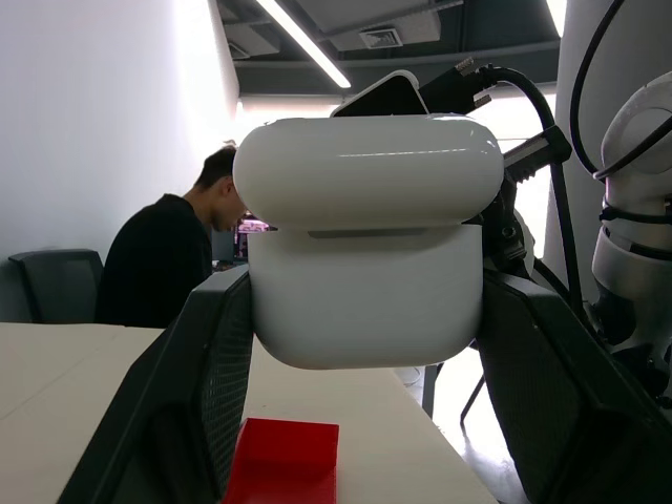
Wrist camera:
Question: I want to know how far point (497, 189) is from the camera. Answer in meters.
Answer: The depth is 0.079 m.

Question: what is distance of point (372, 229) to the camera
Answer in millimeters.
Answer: About 85 mm from the camera.

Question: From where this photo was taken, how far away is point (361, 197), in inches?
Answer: It's about 2.9 in away.

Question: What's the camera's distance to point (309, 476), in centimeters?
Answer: Somewhere near 31.1 cm.

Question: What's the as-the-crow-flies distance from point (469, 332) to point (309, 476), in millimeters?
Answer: Around 274 mm.

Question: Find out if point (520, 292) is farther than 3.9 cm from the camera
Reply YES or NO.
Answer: YES.

